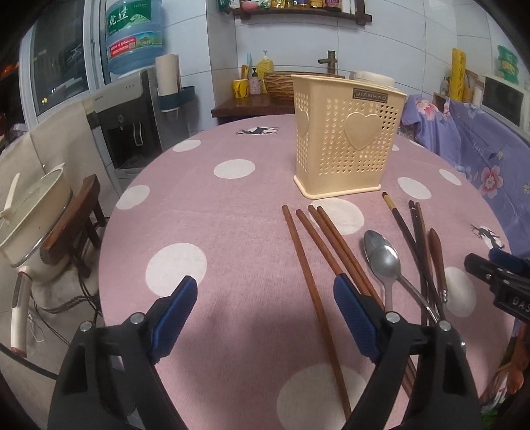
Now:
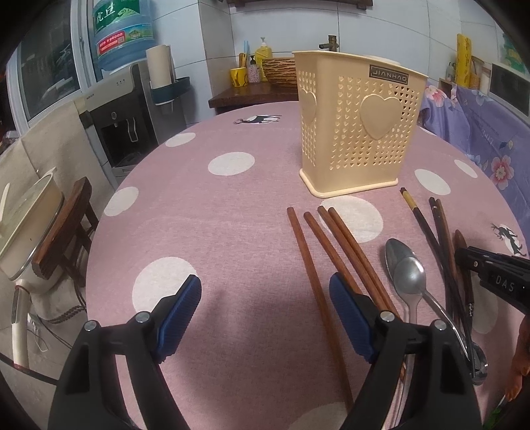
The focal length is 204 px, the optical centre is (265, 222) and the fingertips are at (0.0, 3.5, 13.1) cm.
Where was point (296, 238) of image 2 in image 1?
[289, 229]
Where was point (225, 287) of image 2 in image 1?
[229, 266]
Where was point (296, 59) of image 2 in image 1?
[294, 82]
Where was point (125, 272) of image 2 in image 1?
[139, 255]
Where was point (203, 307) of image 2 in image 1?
[207, 292]
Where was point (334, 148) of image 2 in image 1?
[322, 157]
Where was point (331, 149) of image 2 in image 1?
[320, 158]
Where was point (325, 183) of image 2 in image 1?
[315, 187]
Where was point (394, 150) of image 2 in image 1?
[375, 159]
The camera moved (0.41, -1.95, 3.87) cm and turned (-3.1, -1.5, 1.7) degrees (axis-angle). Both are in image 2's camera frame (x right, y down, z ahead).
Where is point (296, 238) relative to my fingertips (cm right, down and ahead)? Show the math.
In image 1: (289, 229)
Lens distortion: small
Without the rotation = (289, 229) rotated by (3.1, 1.5, -1.7) degrees = (294, 217)
Disparity in y = 217 - 238 = -21 px
Pixels from centre = 217 - 222 = -5 px
Depth = (focal length * move down - pixels from centre * move ahead) / disparity = (204 * (-1.95) - (-5) * 3.87) / (-21) = (-397.8 - (-19.35)) / (-21) = -378.45 / (-21) = 18.0 cm
Right of the camera = (x - centre x) * depth / focal length = (296 - 265) * 18.0 / 204 = 2.7 cm
Down from the camera = (y - centre y) * depth / focal length = (238 - 222) * 18.0 / 204 = 1.4 cm
From the fingertips = (right, down, depth) - fingertips = (2.7, 1.4, 18.0) - (0.0, 3.5, 13.1) = (2.7, -2.1, 4.9) cm
Between the fingers? no
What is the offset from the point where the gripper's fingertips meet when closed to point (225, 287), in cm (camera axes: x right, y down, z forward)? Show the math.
In image 1: (229, 266)
Lens distortion: small
Without the rotation = (229, 266) rotated by (3.1, 1.5, -1.7) degrees = (236, 255)
Disparity in y = 255 - 287 = -32 px
Pixels from centre = 255 - 222 = 33 px
Depth = (focal length * move down - pixels from centre * move ahead) / disparity = (204 * (-1.95) - 33 * 3.87) / (-32) = (-397.8 - 127.71) / (-32) = -525.51 / (-32) = 16.4 cm
Right of the camera ≈ -3.4 cm
Down from the camera ≈ 5.5 cm
From the fingertips = (right, down, depth) - fingertips = (-3.4, 5.5, 16.4) - (0.0, 3.5, 13.1) = (-3.4, 2.0, 3.3) cm
Between the fingers? no
